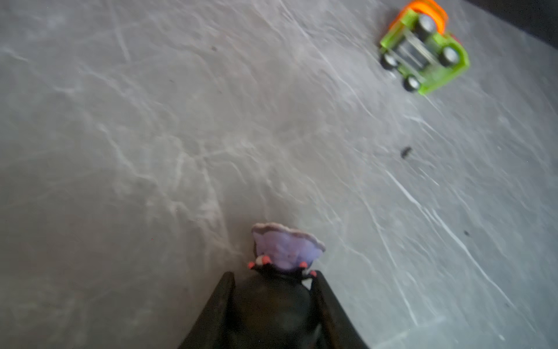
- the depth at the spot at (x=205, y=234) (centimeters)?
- 10.2 cm, roughly.
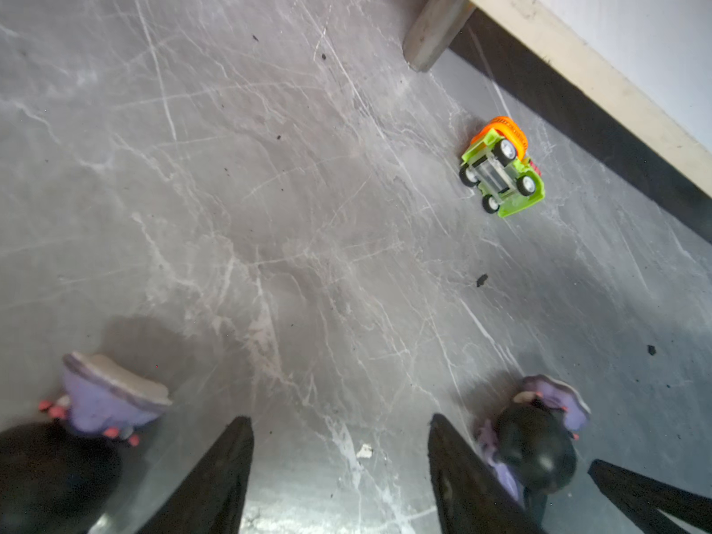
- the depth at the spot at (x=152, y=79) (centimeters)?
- 12.9 cm, roughly.
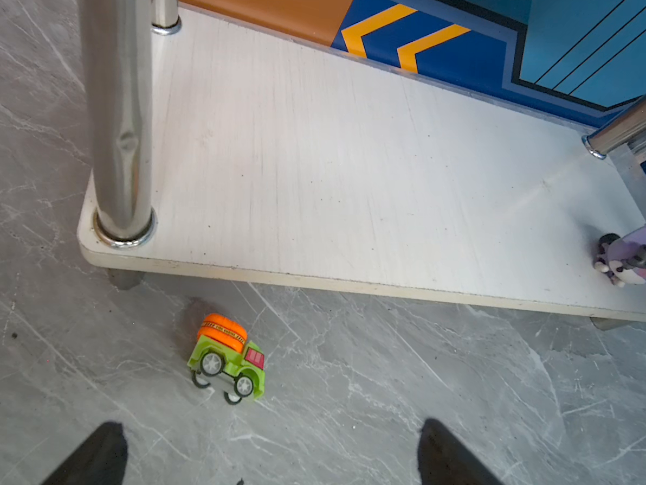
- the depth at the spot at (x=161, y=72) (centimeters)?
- 22.9 cm, roughly.
